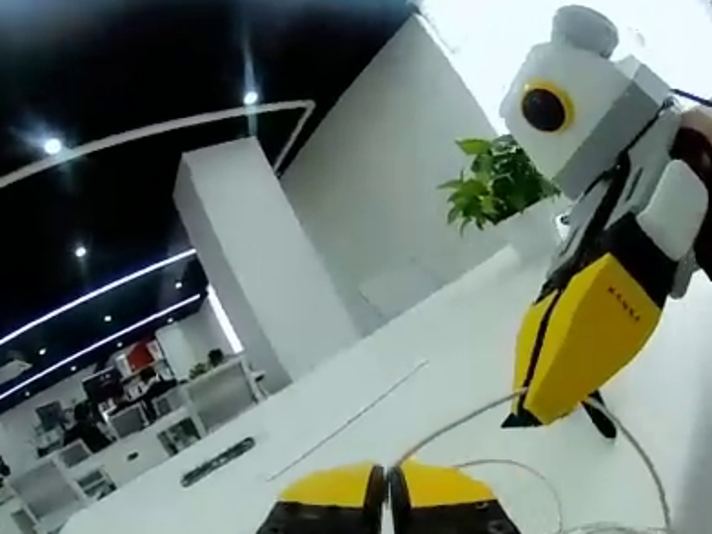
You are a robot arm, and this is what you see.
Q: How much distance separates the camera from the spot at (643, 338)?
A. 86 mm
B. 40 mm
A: A. 86 mm
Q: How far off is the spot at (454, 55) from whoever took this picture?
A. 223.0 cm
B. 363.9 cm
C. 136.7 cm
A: A. 223.0 cm
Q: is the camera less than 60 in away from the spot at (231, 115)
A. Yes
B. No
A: B. No
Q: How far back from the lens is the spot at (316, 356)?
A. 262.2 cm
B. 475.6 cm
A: A. 262.2 cm
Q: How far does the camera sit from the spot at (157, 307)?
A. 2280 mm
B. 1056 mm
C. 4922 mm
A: C. 4922 mm
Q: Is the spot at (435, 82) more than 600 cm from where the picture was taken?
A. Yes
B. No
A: B. No
